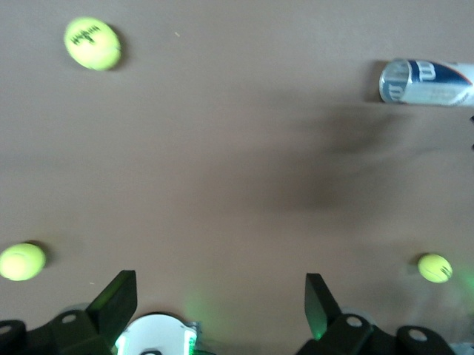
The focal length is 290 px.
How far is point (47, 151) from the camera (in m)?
0.495
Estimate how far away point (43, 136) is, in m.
0.485
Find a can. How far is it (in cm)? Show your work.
Pixel: (427, 82)
Edges: (425, 104), (427, 60)
Apparent span = √((427 − 425)² + (104 − 60)²) = 44 px
Real span ≈ 7.3 cm
Distance from the camera = focal length × real span ÷ apparent span = 290 × 7.3 ÷ 44 = 48.1 cm
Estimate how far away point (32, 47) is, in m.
0.434
